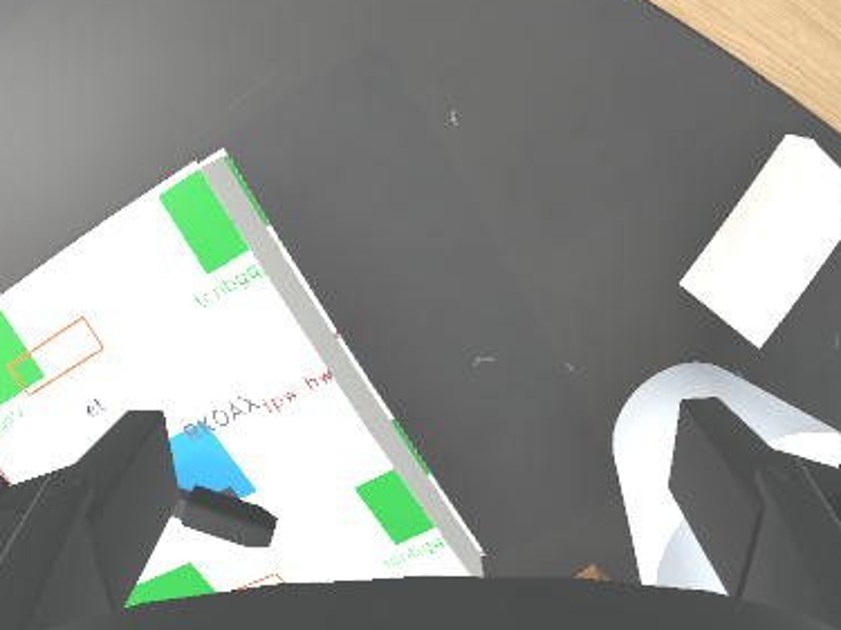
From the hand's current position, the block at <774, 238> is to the right.
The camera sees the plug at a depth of 20.3 cm.
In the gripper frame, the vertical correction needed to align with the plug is 6.6 cm down.
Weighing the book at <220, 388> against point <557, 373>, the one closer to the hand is the book at <220, 388>.
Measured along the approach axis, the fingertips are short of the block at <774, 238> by 10.5 cm.
